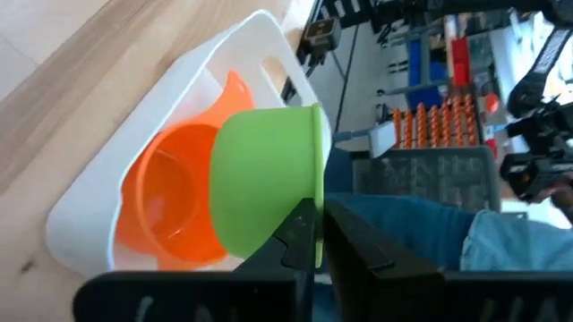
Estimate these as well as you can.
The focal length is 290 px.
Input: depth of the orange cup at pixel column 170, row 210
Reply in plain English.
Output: Looks like 210 millimetres.
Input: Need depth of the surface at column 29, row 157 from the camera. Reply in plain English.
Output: The surface at column 29, row 157 sits about 146 millimetres away.
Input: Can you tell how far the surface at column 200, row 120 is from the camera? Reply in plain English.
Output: Close to 169 millimetres.
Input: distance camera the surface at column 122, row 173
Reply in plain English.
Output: 125 millimetres or so.
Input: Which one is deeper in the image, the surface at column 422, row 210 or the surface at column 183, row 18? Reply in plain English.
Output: Farther: the surface at column 422, row 210
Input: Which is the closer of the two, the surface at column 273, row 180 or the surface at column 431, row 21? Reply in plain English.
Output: Closer: the surface at column 273, row 180
